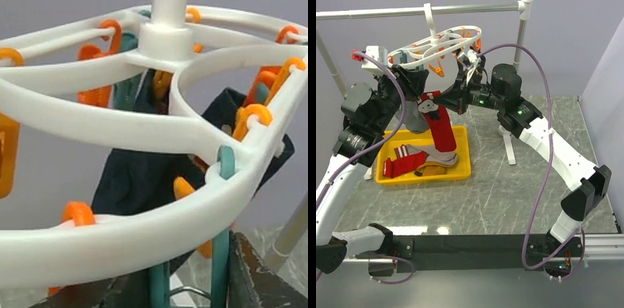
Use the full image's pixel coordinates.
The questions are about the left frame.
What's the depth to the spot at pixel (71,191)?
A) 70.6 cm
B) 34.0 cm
A

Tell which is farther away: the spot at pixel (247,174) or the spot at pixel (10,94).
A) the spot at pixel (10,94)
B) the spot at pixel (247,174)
A

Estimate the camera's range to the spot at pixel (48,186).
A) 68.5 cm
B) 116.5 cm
A

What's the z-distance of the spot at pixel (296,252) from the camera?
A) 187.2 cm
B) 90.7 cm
B

